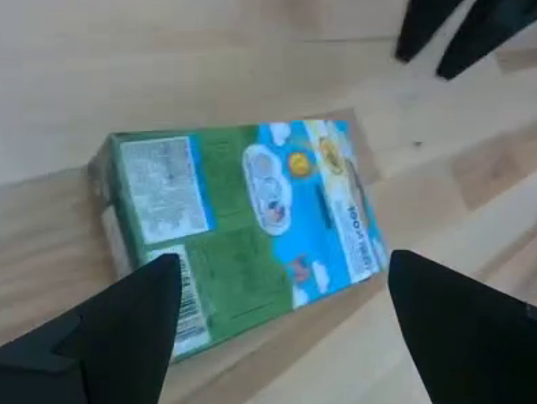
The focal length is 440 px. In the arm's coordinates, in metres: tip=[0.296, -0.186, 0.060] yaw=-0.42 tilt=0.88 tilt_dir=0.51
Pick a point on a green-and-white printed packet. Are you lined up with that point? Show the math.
Green-and-white printed packet: pixel (239, 223)
Going straight down, the gripper lands at: (209, 285)
Error right in the picture ~ 0.011 m
Error up in the picture ~ 0.021 m
Picture right, in the arm's axes = (cos(yaw), sin(yaw)) = (cos(-0.42), sin(-0.42)) = (0.913, -0.408)
Picture up, in the arm's axes = (-sin(yaw), cos(yaw)) = (0.408, 0.913)
Move = error right * picture right + error up * picture up = 0.011 * (0.913, -0.408) + 0.021 * (0.408, 0.913) = (0.019, 0.015) m
New position = tip + move = (0.296, -0.186) + (0.019, 0.015) = (0.315, -0.171) m
Distance to move = sqrt(0.019**2 + 0.015**2) = 0.024 m
Lined up (within 0.02 m)? 0.024 >= 0.02, so no
